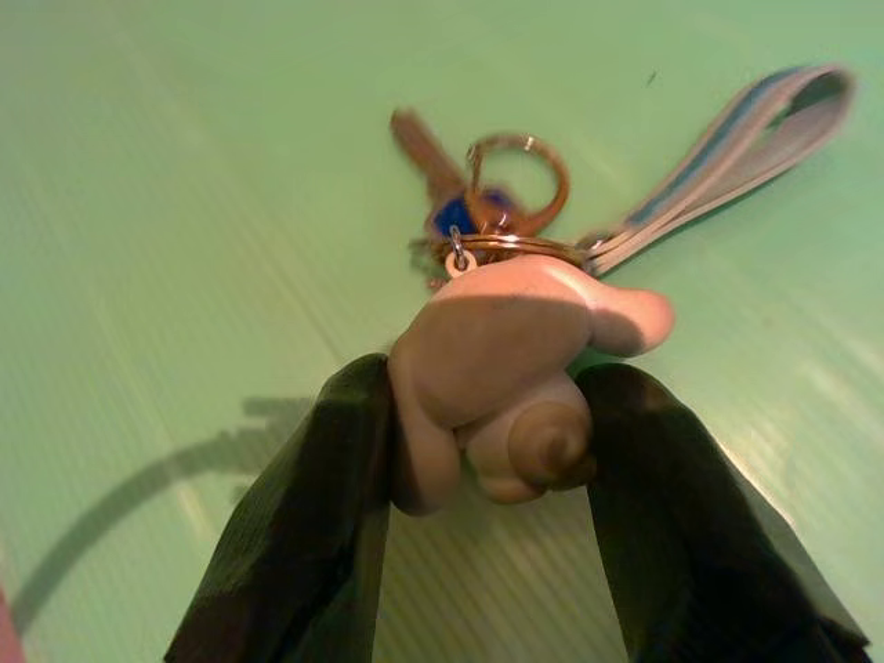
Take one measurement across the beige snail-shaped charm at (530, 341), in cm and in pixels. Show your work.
Actual size ≈ 3.7 cm
Endpoints: (528, 255), (536, 496)
Size in the image = √((536 - 528)² + (496 - 255)²) = 241 px
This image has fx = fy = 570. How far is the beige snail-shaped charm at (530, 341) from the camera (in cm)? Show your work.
Distance from the camera = focal length · actual size / size in the image = 570 · 3.7 / 241 = 8.8 cm
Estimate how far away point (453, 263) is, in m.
0.11
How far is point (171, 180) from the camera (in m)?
0.16
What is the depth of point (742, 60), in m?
0.14
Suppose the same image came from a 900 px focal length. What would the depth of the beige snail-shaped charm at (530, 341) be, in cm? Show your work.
Distance from the camera = focal length · actual size / size in the image = 900 · 3.7 / 241 = 13.8 cm
